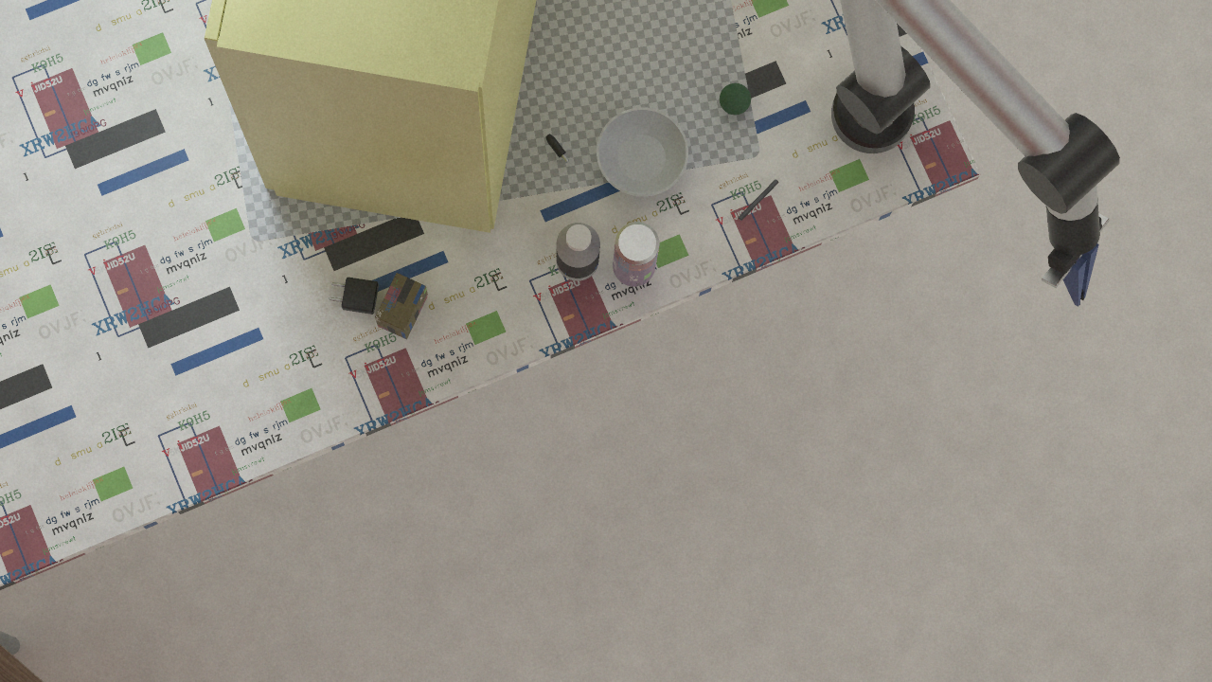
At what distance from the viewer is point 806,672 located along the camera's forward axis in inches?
163.23

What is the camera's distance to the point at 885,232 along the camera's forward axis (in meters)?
4.275

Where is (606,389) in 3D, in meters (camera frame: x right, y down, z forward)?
(0.001, 0.074, 4.220)

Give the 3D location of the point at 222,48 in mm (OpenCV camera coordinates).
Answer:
(-392, -298, 2836)

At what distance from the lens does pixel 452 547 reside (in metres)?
4.170

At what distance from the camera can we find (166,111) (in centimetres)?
347.6

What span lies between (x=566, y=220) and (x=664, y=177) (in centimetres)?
13.3

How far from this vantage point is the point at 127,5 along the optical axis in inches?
137.80

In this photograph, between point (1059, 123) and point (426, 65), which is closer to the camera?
point (426, 65)

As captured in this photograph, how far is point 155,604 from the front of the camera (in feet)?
13.598

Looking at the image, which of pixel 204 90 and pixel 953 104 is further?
pixel 953 104

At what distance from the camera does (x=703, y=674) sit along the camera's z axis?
13.590ft

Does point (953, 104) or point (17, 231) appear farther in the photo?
point (953, 104)

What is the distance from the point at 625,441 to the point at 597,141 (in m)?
0.860

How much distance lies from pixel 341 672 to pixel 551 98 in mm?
1074

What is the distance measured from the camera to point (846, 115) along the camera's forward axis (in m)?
3.457

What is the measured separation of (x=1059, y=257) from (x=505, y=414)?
1.211m
